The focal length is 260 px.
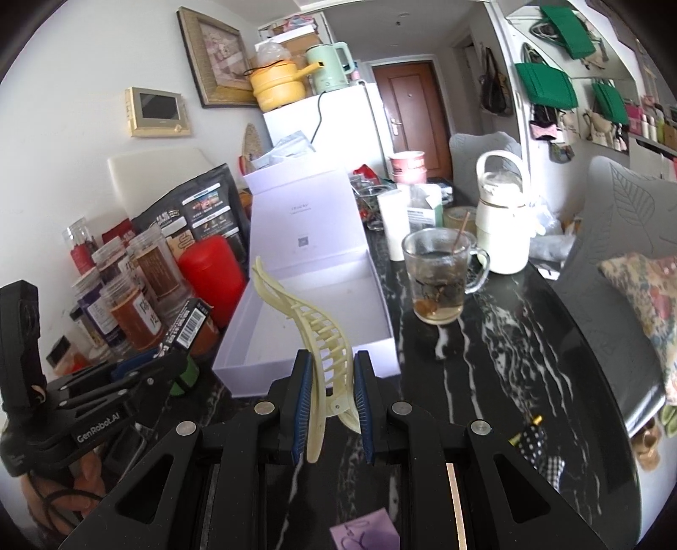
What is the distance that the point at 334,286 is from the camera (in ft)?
1.53

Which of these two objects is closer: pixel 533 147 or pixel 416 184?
pixel 416 184

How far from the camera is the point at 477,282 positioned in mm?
326

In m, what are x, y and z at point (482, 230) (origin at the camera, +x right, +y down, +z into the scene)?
(0.237, -0.091, 0.356)

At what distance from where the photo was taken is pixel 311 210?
0.50 m

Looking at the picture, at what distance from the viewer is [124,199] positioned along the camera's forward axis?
406mm

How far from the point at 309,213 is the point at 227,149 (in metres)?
0.59

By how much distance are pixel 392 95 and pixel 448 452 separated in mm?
4108

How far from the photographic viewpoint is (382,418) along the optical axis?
7.4cm

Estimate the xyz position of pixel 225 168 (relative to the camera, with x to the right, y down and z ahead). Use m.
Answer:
(-0.219, -0.246, 0.460)

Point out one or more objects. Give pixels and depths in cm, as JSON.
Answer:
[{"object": "white kettle", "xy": [503, 220], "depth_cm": 31.7}, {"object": "black marble table", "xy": [507, 339], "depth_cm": 27.0}, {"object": "cream hair clip", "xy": [315, 334], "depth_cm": 12.9}, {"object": "black box", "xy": [185, 326], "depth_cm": 18.4}]

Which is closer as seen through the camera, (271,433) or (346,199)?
(271,433)

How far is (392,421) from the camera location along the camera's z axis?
0.237 ft

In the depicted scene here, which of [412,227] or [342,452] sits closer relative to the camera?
[342,452]

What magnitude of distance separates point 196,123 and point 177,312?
68.0cm

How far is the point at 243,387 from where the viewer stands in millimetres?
302

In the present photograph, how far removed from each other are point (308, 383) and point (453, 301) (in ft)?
0.85

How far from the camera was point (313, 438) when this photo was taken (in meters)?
0.10
